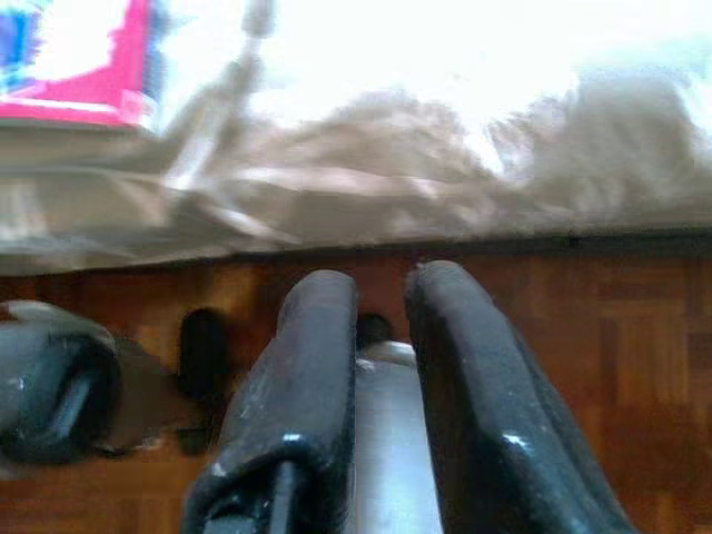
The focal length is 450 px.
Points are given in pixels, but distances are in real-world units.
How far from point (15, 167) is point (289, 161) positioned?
156 mm

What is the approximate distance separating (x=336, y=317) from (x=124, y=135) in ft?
0.726

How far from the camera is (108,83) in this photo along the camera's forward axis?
22.4cm

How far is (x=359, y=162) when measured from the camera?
263 millimetres

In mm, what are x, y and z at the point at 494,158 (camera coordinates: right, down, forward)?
(84, -64, 267)

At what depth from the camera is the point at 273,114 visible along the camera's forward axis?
243 mm

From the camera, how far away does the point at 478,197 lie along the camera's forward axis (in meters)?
0.291

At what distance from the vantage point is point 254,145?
0.253 m

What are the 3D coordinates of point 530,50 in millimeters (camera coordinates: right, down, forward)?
(93, -114, 233)

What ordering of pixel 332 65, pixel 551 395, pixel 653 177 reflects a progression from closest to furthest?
pixel 551 395 < pixel 332 65 < pixel 653 177

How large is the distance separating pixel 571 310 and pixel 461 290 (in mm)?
695

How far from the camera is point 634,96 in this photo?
244mm

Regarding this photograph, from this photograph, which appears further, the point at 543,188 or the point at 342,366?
the point at 543,188

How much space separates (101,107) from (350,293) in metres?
0.211

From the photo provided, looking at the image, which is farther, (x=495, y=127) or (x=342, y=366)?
(x=495, y=127)

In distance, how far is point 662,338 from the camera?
69.3cm

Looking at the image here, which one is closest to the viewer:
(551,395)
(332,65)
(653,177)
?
(551,395)

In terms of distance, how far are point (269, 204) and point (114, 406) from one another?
203 millimetres

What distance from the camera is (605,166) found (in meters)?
0.277

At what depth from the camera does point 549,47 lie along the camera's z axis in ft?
0.764

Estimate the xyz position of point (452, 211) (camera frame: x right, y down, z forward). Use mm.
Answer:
(66, -36, 302)

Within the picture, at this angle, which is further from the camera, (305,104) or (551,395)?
(305,104)

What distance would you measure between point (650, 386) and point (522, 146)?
24.67 inches
